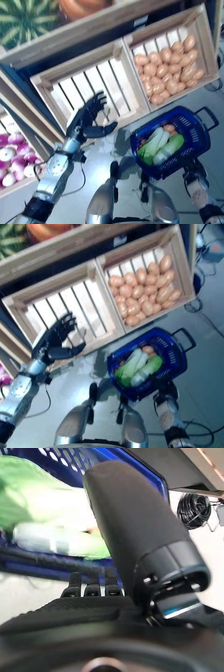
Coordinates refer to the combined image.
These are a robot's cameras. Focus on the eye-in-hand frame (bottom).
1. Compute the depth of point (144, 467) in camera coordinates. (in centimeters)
Point (144, 467) sits about 35.9 centimeters away.
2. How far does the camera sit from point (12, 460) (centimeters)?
It's about 26.7 centimeters away.
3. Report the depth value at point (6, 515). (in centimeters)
Depth: 31.0 centimeters.
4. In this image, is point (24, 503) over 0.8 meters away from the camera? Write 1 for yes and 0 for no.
0
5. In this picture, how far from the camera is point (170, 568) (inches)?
Point (170, 568) sits about 2.1 inches away.
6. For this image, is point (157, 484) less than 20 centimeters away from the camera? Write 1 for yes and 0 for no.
0
